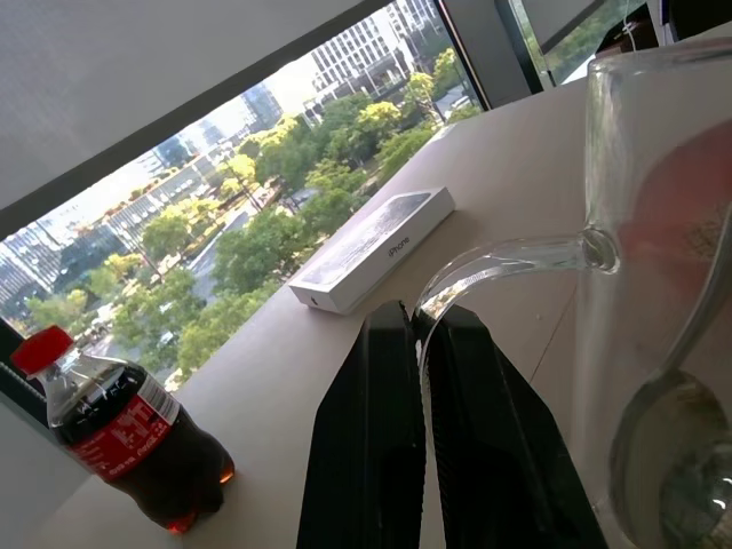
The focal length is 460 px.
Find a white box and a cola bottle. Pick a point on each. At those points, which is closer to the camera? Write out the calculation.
White box: at (339, 279), depth ≈ 43.5 cm
Cola bottle: at (112, 416), depth ≈ 26.8 cm
Depths: 26.8 < 43.5
Closer: cola bottle
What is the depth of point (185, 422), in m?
0.309
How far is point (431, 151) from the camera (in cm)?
75.3
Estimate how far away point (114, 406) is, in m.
0.269
